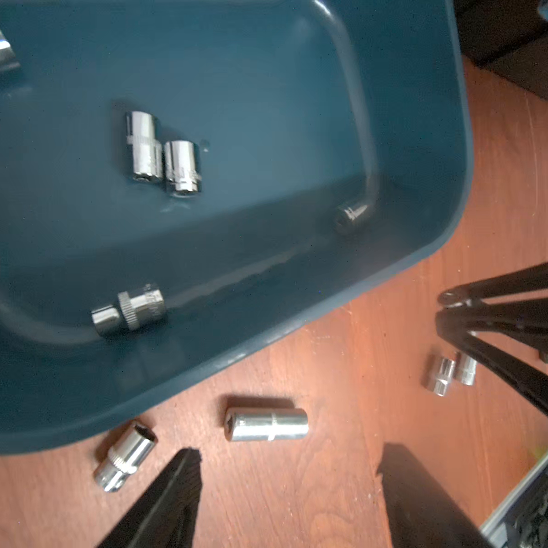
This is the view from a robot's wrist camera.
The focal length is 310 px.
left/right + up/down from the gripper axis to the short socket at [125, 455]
7.8 centimetres left / 4.2 centimetres down

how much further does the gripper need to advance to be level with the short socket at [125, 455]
approximately 2.8 centimetres

